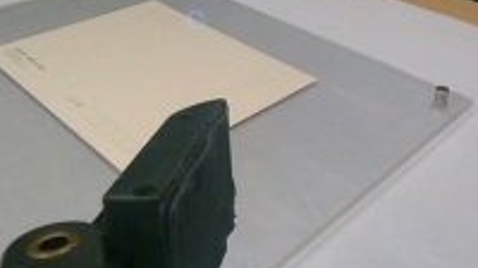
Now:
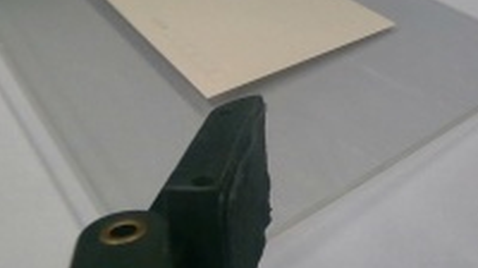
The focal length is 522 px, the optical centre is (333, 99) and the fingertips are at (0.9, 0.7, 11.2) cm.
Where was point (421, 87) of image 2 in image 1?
[342, 139]
